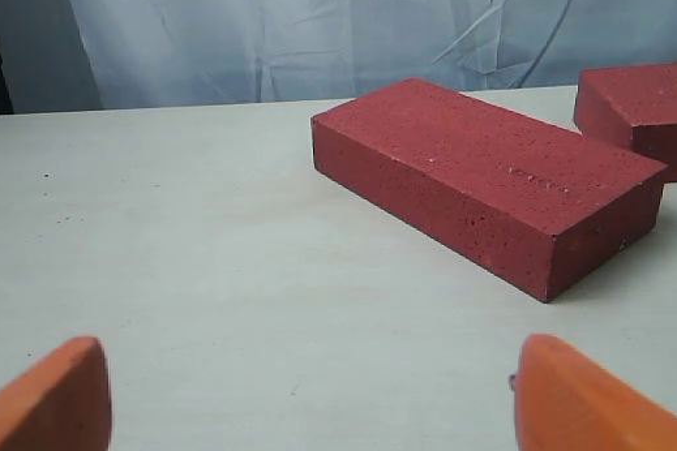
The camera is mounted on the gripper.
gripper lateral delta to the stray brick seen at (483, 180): 118 millimeters to the right.
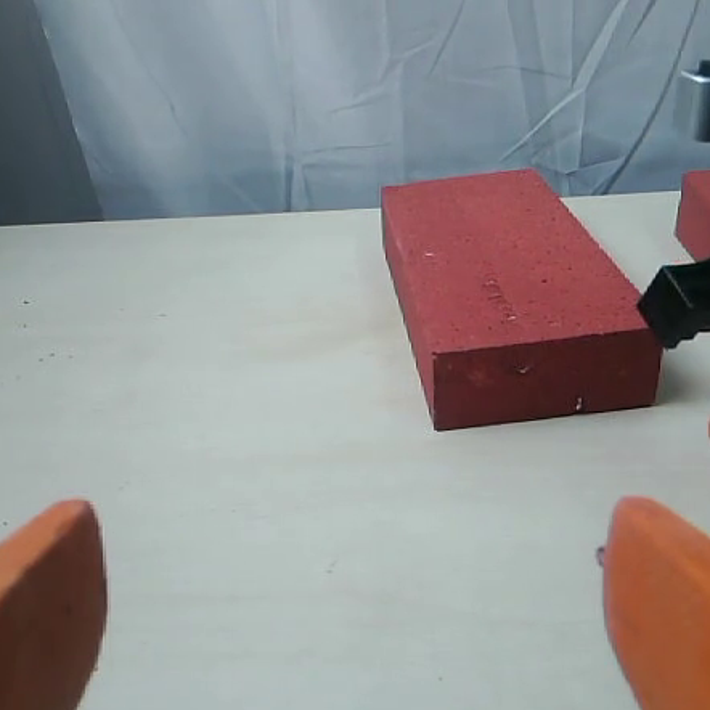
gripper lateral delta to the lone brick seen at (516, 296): 94 millimeters to the right.
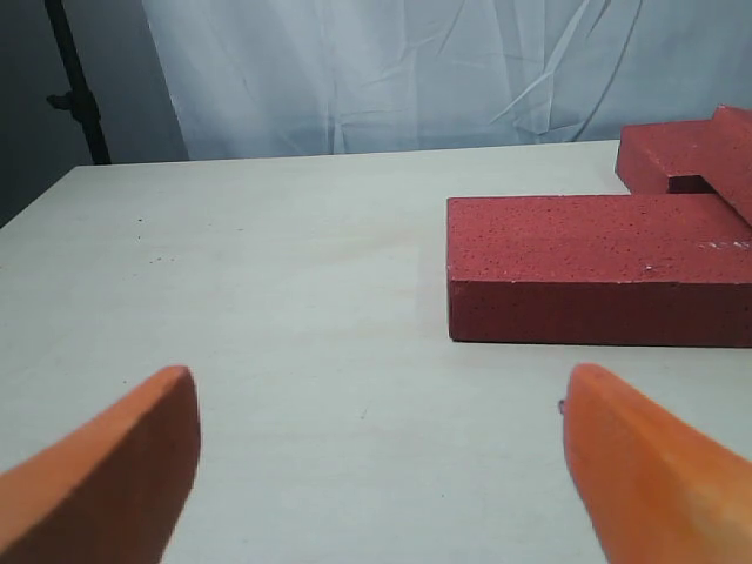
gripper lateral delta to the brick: 141 millimeters to the right.
